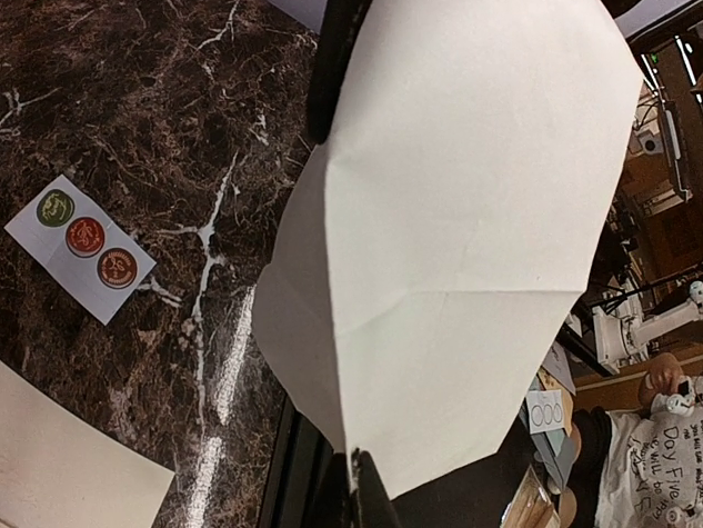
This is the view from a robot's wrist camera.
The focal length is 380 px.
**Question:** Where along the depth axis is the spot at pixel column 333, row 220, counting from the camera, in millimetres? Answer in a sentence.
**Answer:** The spot at pixel column 333, row 220 appears at a camera distance of 68 millimetres.

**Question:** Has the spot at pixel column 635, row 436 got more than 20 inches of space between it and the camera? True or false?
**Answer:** true

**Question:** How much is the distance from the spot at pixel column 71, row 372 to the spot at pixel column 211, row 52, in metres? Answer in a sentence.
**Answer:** The 3D distance between the spot at pixel column 71, row 372 and the spot at pixel column 211, row 52 comes to 0.373 metres.

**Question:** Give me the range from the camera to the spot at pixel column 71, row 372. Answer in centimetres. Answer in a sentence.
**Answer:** The z-distance from the camera to the spot at pixel column 71, row 372 is 20.7 centimetres.

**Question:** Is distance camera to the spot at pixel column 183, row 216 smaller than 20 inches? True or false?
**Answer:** true

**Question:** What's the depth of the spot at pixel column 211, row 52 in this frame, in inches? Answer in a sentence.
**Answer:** In this image, the depth of the spot at pixel column 211, row 52 is roughly 15.1 inches.

